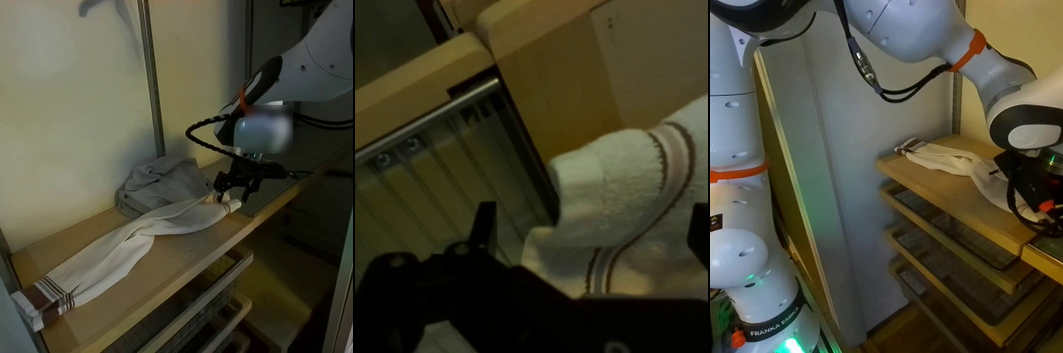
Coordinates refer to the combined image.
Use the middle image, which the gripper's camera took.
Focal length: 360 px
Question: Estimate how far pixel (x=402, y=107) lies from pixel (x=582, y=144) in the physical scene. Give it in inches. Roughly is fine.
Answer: Around 3 in.

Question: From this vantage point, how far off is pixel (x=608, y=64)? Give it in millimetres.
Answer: About 165 mm from the camera.

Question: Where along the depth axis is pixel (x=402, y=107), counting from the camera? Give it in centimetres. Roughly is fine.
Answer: I'd say 16 cm.

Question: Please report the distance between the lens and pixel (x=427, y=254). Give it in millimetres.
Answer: 199 mm, roughly.

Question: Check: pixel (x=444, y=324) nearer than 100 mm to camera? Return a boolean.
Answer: false

